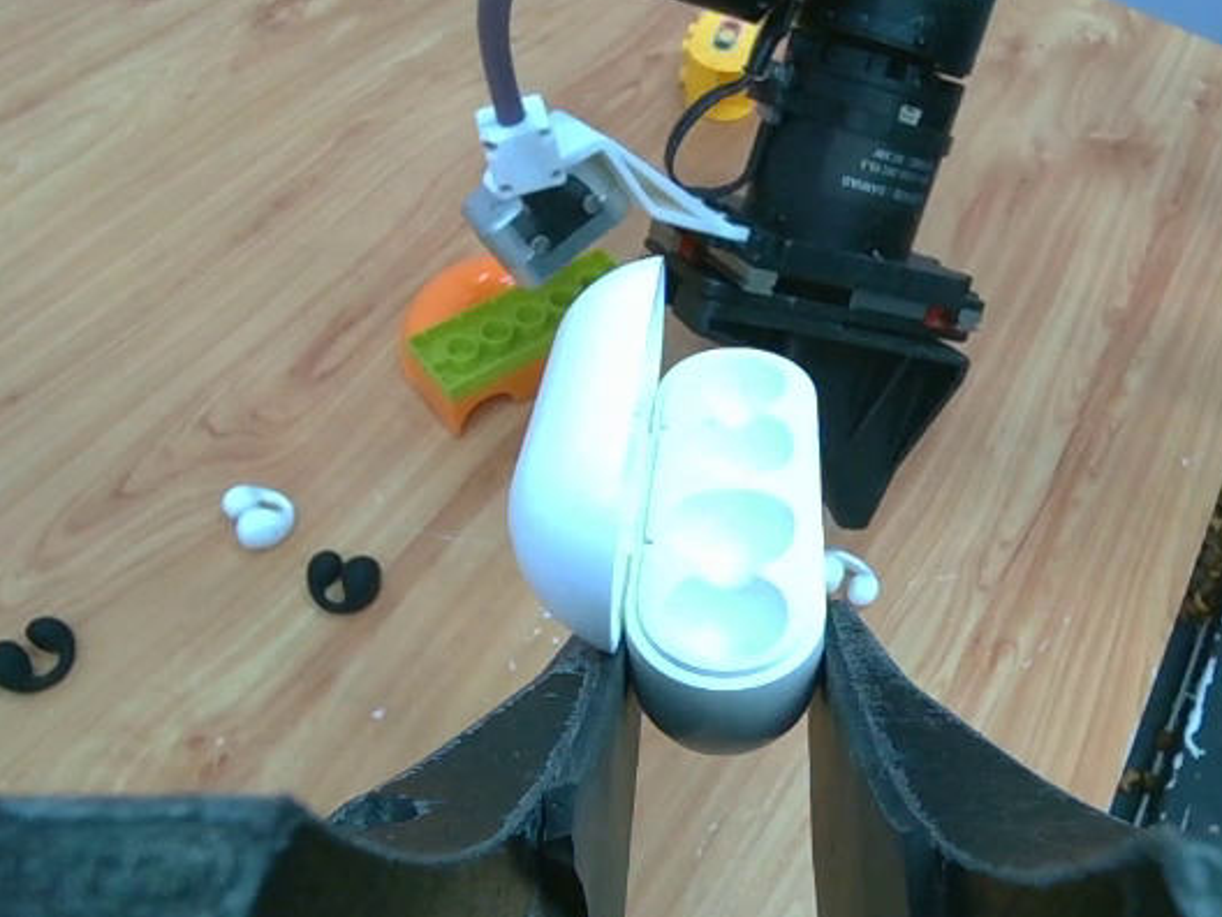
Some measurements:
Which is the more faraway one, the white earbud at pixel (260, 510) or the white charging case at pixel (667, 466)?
the white earbud
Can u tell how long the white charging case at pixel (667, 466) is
6.2 cm
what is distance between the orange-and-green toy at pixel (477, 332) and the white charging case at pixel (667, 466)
30.0 cm
